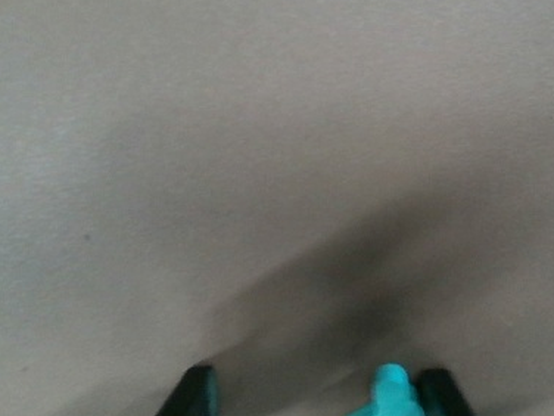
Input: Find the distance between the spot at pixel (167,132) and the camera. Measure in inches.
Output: 5.4 inches
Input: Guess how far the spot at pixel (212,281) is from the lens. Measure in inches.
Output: 5.8 inches
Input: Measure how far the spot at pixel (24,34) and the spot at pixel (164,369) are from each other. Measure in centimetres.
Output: 8.9 centimetres
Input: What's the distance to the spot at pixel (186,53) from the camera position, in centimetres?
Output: 13.2 centimetres
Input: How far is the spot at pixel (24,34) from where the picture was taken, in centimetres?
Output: 13.7 centimetres
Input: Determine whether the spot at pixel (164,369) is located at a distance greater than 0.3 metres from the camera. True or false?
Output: false
